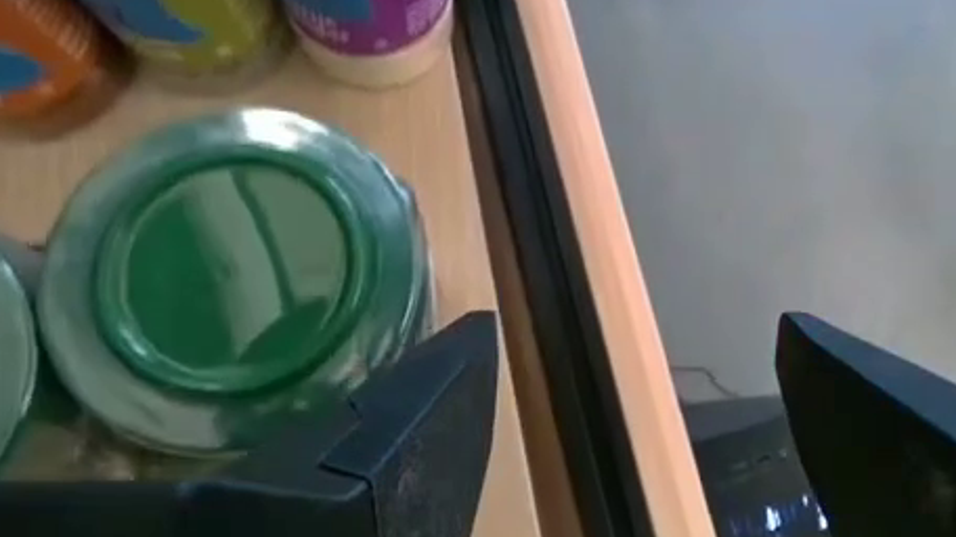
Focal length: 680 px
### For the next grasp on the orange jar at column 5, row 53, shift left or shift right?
left

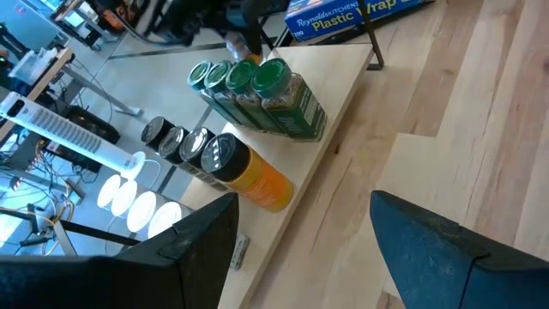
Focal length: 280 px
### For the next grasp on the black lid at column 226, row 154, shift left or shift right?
left

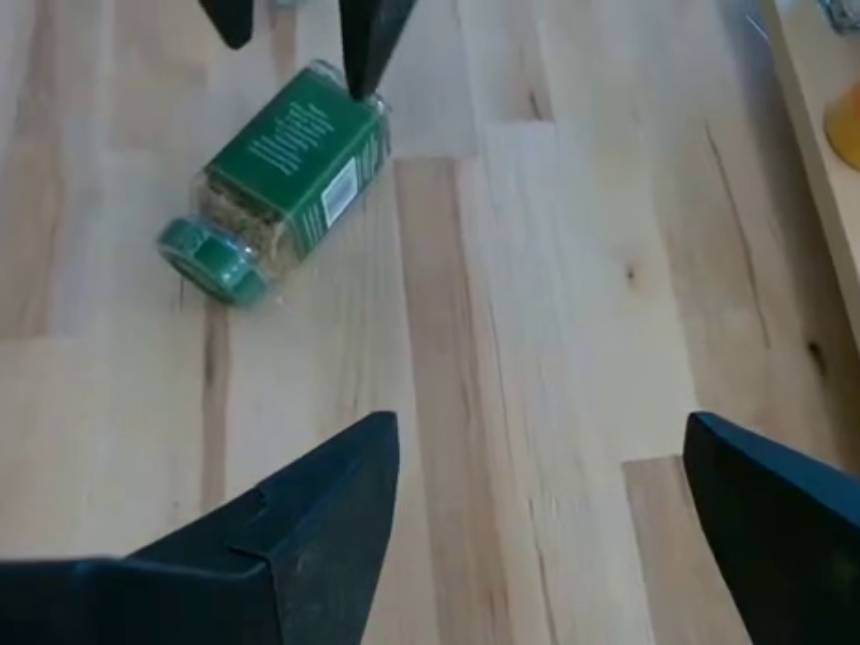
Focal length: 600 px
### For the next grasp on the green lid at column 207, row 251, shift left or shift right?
left

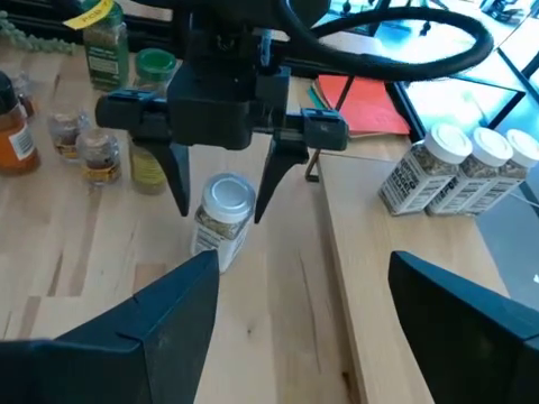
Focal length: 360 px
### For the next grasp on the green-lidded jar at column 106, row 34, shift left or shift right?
left

